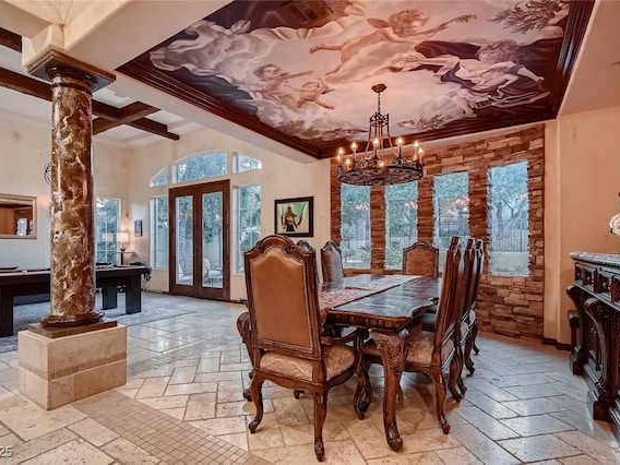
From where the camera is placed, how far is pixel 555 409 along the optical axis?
2.48 meters

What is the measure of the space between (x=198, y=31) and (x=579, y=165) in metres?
4.07

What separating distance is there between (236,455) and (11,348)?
3342 millimetres

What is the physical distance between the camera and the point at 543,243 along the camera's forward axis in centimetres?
423

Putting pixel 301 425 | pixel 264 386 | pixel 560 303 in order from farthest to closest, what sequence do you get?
pixel 560 303
pixel 264 386
pixel 301 425

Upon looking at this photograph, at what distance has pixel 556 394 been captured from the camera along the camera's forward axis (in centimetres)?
273

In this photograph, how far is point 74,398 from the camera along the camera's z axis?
2.50 m

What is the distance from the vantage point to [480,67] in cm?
313

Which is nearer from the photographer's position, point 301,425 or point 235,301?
point 301,425

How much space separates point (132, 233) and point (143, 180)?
133 centimetres

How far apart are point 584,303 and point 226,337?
355 cm

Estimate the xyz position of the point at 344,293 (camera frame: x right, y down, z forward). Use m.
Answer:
(0.28, 0.51, 2.92)

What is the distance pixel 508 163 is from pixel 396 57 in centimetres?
249

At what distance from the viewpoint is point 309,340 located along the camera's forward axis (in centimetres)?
194

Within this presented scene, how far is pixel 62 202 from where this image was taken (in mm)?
2566

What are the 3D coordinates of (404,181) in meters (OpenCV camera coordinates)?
(0.96, -0.52, 3.59)

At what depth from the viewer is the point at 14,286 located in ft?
13.7

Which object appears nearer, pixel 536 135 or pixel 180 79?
pixel 180 79

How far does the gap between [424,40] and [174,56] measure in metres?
2.00

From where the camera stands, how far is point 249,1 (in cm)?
221

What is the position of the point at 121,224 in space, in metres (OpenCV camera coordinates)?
(-4.68, -0.20, 8.52)

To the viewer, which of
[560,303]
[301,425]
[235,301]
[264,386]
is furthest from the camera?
[235,301]
